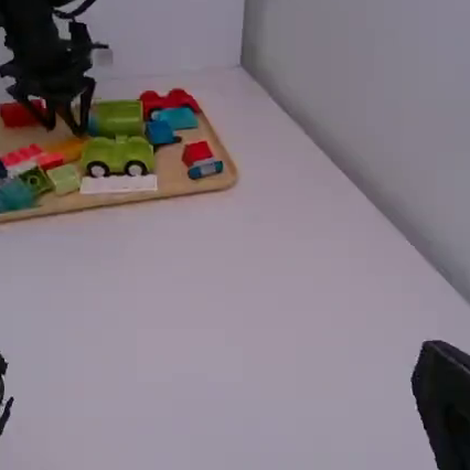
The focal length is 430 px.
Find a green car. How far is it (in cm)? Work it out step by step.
Location: (127, 156)
Edges: (81, 157), (153, 155)
Size in the image = √((153 - 81)² + (157 - 155)²) = 72 px
True size ≈ 9.3 cm
Depth = focal length × true size / size in the image = 430 × 9.3 / 72 = 55.5 cm
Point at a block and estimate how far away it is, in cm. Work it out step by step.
Location: (66, 178)
Edges: (53, 183), (79, 175)
Size in the image = √((79 - 53)² + (183 - 175)²) = 27 px
True size ≈ 3.3 cm
Depth = focal length × true size / size in the image = 430 × 3.3 / 27 = 52.6 cm
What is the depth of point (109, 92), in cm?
78.7
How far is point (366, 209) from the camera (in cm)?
55.0
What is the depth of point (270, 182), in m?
0.59
